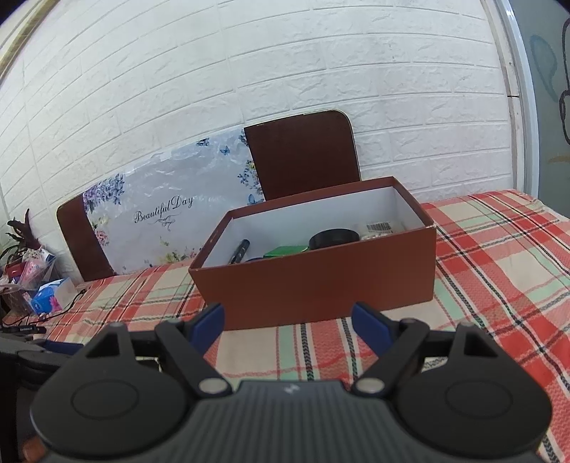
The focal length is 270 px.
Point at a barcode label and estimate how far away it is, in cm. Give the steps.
Location: (383, 225)
Opposite edges: (366, 227), (391, 227)
Size in the image = 391 - 366 = 25 px
Real size: about 3.6 cm
Distance = focal length * real size / size in the image = 270 * 3.6 / 25 = 38.9 cm
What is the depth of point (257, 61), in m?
0.441
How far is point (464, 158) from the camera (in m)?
0.517
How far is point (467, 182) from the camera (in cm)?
54.2
